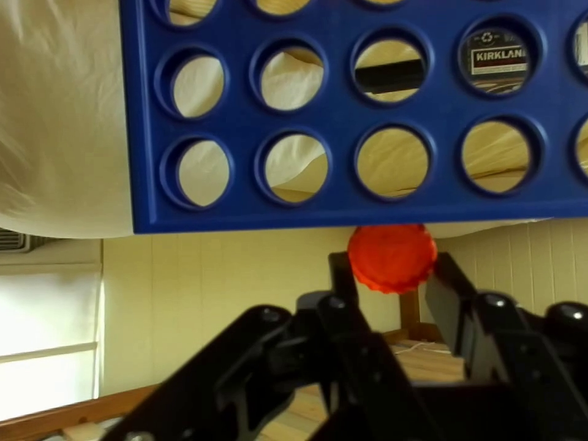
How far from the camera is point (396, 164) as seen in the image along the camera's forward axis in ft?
4.138

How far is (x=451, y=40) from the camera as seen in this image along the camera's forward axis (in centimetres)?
14.6

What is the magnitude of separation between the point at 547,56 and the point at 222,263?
1458 millimetres

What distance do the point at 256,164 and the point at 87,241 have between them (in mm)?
1252

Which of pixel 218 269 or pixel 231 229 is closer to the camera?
pixel 231 229

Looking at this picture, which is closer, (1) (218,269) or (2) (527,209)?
(2) (527,209)

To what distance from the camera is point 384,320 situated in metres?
2.077

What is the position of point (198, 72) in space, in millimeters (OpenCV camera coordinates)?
(-95, -148, 453)

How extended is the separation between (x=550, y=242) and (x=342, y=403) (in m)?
1.806

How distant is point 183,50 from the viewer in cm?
16.5

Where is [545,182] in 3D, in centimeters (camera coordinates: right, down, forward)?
(8.1, -1.2, 14.2)

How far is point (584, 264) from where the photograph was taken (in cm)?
153.8

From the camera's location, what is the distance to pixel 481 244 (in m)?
1.879

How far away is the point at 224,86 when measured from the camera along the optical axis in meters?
0.161

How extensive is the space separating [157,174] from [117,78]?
30.0 centimetres

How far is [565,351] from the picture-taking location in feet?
0.371

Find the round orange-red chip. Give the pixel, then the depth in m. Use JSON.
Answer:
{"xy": [392, 257], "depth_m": 0.155}

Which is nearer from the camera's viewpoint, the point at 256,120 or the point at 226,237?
the point at 256,120
